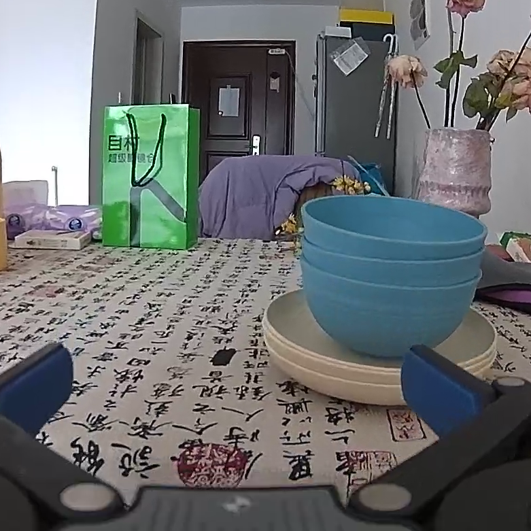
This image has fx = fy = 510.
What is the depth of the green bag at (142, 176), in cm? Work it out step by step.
Physical span ≈ 18.3 cm
Edges: (103, 176), (198, 177)
Span in the image = √((198 − 103)² + (177 − 176)²) = 95 px
Distance = focal length × physical span ÷ span in the image = 510 × 18.3 ÷ 95 = 98.2 cm
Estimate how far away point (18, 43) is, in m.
3.03
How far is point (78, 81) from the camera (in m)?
3.03
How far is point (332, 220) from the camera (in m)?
0.43
